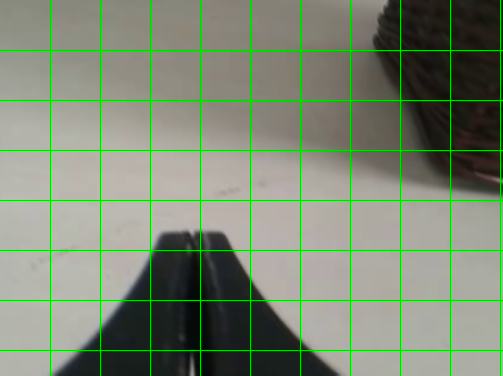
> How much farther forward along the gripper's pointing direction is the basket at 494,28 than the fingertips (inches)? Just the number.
10
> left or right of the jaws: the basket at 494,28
right
